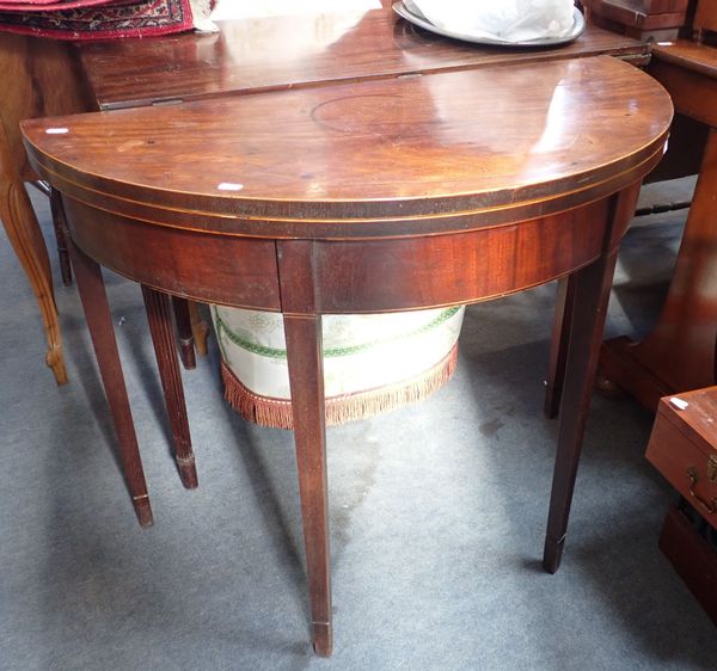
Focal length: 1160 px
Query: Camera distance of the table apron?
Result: 5.2 ft.
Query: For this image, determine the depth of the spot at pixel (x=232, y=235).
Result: 5.2 ft.
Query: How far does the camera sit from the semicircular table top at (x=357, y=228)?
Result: 5.1 ft.
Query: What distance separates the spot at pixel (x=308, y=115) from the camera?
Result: 6.0 ft.
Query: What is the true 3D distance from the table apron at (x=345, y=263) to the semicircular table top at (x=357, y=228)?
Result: 0.2 ft.
